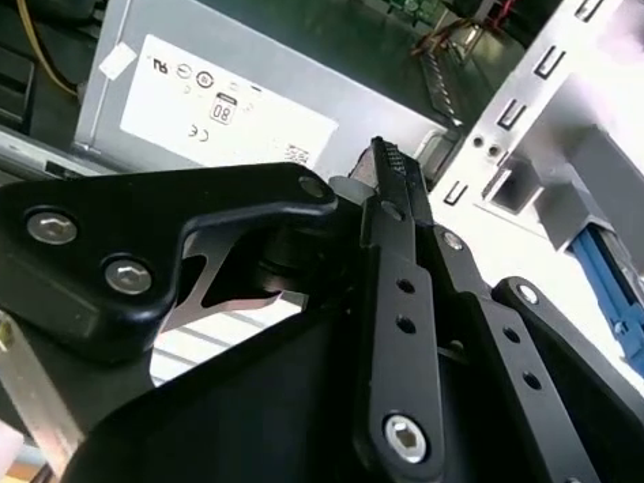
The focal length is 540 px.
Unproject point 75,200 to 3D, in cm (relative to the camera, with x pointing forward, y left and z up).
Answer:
(8.5, 3.8, 0.6)

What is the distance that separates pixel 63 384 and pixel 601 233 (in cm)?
36.0

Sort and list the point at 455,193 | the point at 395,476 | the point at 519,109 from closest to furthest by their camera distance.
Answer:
the point at 395,476, the point at 519,109, the point at 455,193

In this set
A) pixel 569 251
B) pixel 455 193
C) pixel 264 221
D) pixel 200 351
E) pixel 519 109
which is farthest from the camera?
pixel 200 351

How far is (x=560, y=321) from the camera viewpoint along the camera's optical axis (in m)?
0.113

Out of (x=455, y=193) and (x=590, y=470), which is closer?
(x=590, y=470)

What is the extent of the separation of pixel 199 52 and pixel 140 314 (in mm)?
150

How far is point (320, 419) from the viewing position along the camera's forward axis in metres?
0.074

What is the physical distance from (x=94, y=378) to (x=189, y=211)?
31 millimetres

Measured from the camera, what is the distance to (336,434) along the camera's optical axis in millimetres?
72

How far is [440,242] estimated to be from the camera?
0.123 meters

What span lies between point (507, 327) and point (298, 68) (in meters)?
0.136

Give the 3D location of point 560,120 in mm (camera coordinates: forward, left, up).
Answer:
(356, -163, 83)

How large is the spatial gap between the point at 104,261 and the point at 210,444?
0.030 meters

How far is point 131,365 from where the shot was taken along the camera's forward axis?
0.078m

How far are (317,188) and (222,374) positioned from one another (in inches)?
2.15

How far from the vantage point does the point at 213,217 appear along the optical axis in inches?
3.77

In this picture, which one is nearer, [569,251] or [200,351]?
[569,251]

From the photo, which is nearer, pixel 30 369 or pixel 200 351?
pixel 30 369

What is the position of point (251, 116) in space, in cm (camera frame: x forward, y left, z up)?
(21.2, 2.8, 5.0)

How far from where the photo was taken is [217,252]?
10.1 cm

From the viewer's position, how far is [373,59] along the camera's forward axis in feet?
0.778

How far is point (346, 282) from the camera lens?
0.112m
